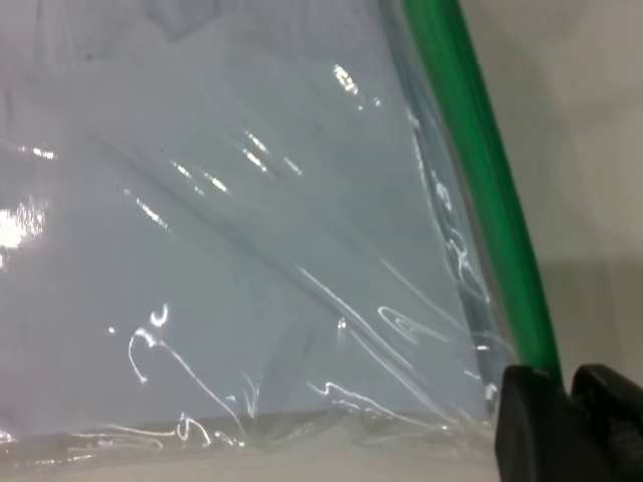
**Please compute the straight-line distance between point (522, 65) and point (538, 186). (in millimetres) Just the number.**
36

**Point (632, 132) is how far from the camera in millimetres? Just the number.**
172

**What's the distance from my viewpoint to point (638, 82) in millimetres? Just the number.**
173

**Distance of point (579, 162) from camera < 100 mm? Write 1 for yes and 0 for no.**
0

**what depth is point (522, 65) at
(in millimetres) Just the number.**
182

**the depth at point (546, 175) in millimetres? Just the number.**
178

